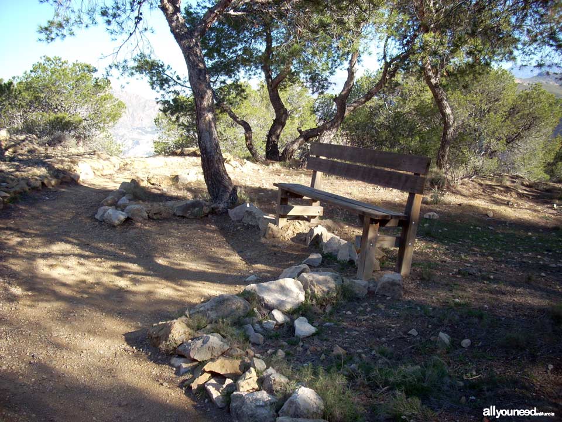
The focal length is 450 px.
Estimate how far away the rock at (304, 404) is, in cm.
247.5
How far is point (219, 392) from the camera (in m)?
2.762
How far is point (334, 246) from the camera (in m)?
5.480
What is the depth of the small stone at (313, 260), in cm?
508.6
